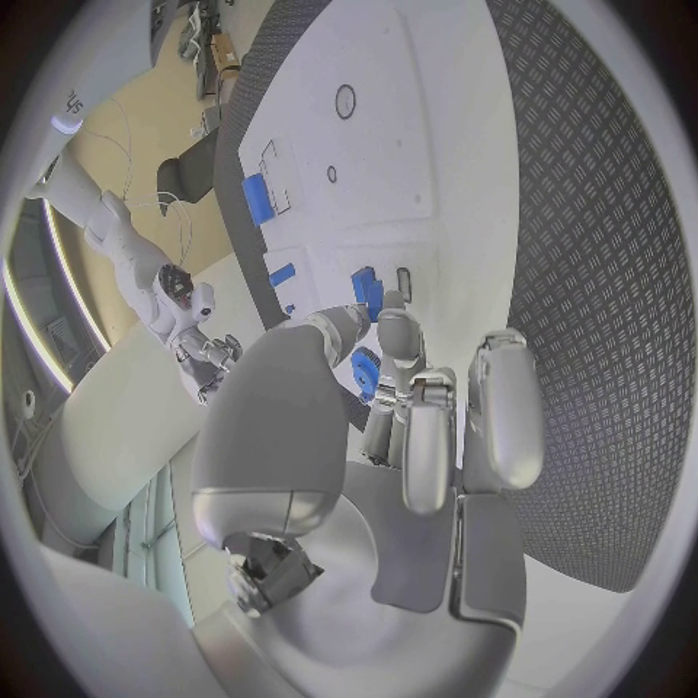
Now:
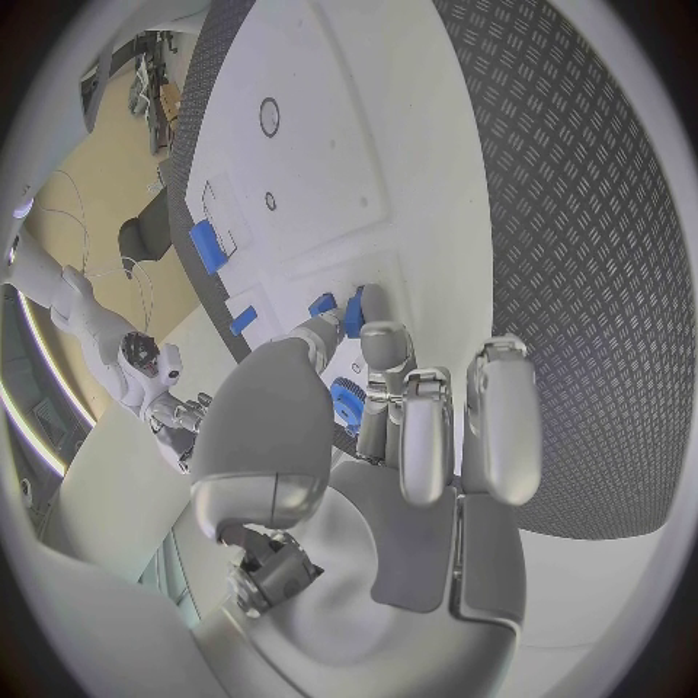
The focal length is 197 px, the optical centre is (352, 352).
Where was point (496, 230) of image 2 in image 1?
[521, 251]
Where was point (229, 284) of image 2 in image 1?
[271, 239]
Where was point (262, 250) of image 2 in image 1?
[313, 215]
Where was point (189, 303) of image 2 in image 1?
[222, 249]
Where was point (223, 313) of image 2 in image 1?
[258, 265]
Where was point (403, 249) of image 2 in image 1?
[443, 246]
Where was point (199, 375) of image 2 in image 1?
[223, 321]
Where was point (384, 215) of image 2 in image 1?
[432, 214]
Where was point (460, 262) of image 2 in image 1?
[487, 269]
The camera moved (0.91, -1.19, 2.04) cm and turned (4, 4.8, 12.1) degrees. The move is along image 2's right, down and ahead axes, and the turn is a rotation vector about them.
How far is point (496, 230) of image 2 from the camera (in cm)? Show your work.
Same point in image 1: (521, 251)
Lens distortion: too large to triangulate
Depth ≈ 7.3 cm
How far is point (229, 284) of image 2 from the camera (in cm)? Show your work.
Same point in image 1: (271, 239)
Lens distortion: too large to triangulate
Depth ≈ 28.2 cm
